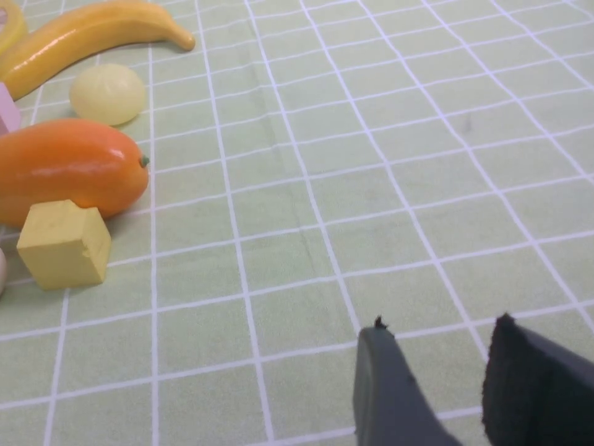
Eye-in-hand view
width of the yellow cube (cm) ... 5.3
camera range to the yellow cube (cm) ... 30.1
